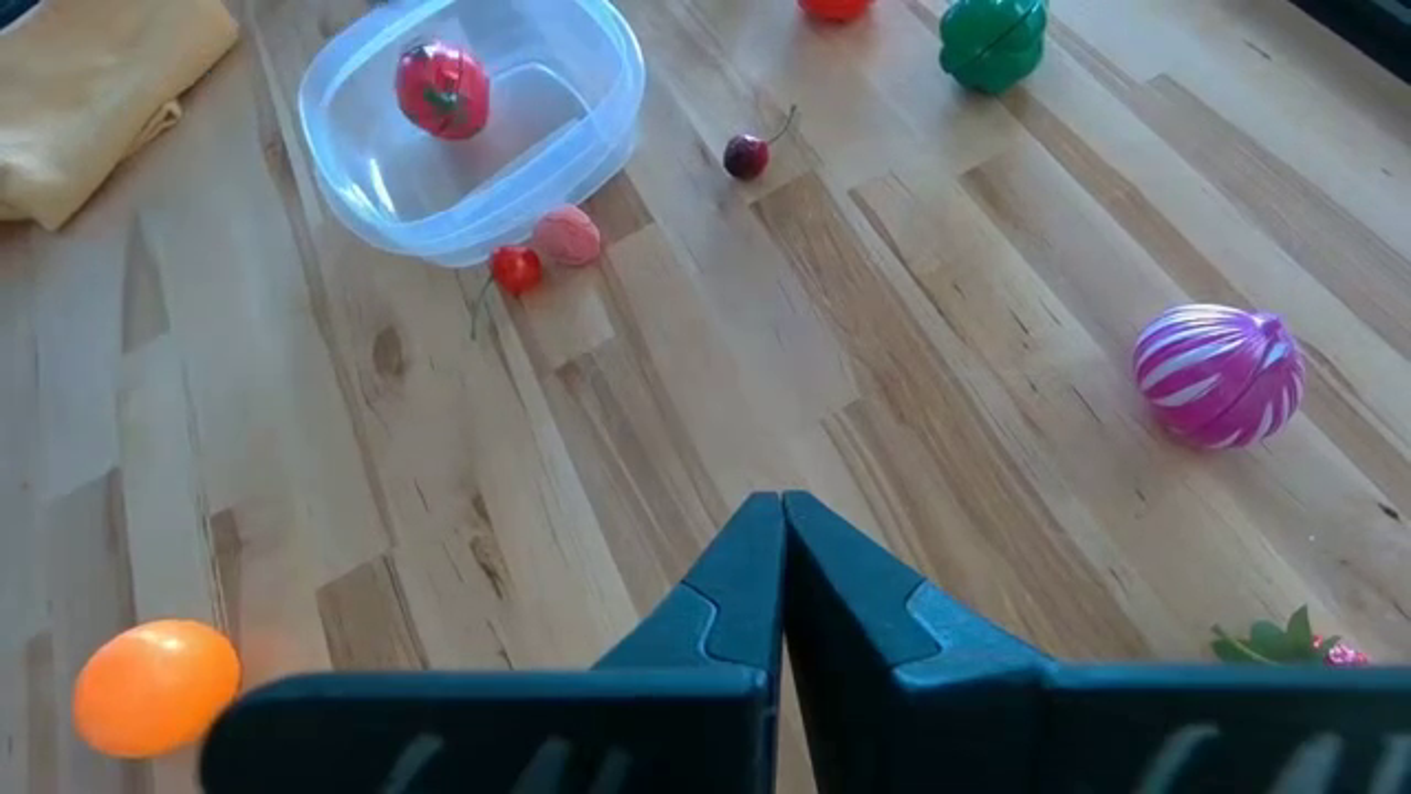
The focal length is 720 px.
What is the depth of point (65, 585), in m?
0.35
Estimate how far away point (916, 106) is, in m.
0.37
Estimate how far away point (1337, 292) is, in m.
0.30
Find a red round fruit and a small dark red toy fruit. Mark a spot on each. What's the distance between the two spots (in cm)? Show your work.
Red round fruit: at (444, 84), depth ≈ 39.0 cm
Small dark red toy fruit: at (746, 151), depth ≈ 36.6 cm
Difference across the image ≈ 17.0 cm
Depth difference = 39.0 - 36.6 = 2.4 cm
Total distance = √(difference across the image² + depth difference²) = √(17.0² + 2.4²) = 17.2 cm
